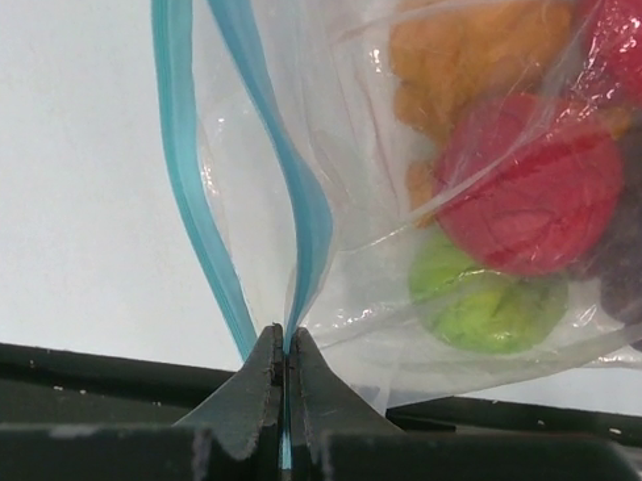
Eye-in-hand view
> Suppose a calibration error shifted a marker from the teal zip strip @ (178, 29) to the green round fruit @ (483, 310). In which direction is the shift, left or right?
right
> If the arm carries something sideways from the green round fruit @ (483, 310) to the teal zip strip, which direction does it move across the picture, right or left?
left
